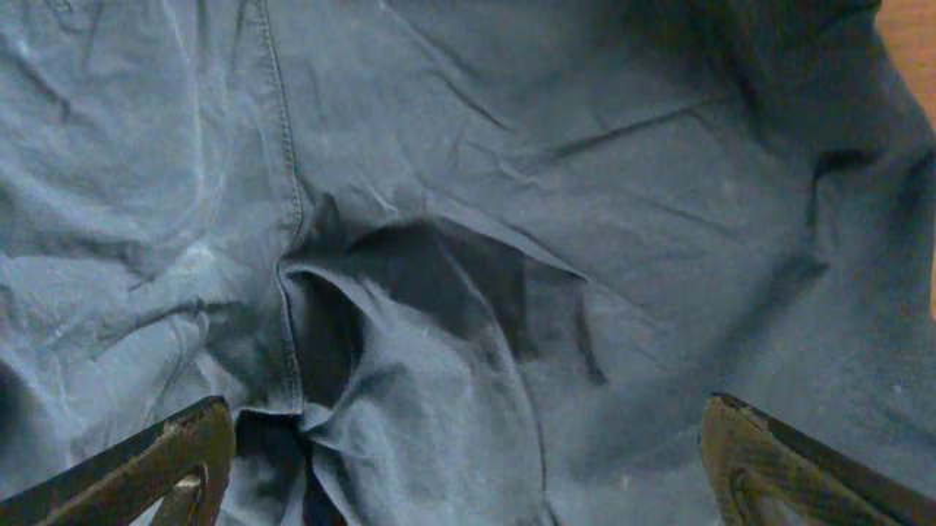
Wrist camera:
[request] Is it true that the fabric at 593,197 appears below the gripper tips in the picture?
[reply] no
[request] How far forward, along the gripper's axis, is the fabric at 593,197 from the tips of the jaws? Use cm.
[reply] 13.3 centimeters
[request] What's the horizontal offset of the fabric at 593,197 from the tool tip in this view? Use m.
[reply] right 0.057 meters
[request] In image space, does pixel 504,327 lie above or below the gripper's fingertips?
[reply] above
